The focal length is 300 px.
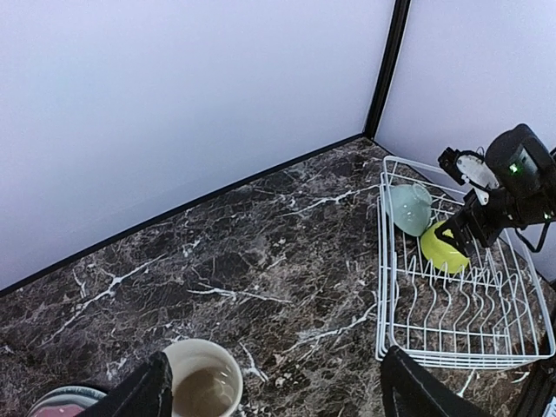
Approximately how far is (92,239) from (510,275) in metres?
0.893

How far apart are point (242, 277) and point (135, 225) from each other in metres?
0.253

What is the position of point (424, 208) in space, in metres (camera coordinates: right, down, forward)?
(0.295, -0.001, 0.520)

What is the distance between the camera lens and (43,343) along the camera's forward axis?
0.356 meters

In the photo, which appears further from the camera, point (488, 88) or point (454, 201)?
point (454, 201)

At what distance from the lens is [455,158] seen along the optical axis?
358 millimetres

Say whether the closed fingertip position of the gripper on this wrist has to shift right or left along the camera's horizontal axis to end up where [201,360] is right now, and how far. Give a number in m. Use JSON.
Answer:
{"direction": "left", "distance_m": 0.083}

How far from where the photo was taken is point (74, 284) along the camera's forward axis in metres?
0.442

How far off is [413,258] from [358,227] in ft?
0.423

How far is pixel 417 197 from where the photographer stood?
1.708 feet

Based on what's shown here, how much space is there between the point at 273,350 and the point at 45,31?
1.810 ft

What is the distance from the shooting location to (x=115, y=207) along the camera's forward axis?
51.1 centimetres

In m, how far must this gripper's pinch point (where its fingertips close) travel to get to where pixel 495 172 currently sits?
0.316

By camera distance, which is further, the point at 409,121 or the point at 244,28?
the point at 409,121

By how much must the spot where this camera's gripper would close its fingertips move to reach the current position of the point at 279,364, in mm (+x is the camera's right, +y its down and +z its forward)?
(10, 168, 296)

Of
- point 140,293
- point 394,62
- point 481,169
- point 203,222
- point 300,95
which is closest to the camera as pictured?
point 481,169

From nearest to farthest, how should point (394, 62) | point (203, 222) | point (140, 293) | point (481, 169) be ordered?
point (481, 169) → point (140, 293) → point (203, 222) → point (394, 62)

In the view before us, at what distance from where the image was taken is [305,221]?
1.930 ft

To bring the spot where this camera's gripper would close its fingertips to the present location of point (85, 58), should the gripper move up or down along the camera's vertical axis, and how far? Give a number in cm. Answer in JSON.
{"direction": "up", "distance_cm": 26.7}

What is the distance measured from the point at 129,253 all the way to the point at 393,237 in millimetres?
487

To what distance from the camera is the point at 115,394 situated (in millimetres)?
62

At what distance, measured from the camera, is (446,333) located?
42.4 centimetres

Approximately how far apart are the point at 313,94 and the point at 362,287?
1.450 ft

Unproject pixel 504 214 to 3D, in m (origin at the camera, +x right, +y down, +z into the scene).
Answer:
(0.309, 0.006, 0.310)

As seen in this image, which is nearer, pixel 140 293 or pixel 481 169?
pixel 481 169

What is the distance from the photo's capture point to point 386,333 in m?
0.431

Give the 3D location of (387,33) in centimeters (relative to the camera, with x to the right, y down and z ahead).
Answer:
(31.6, -47.8, 67.0)
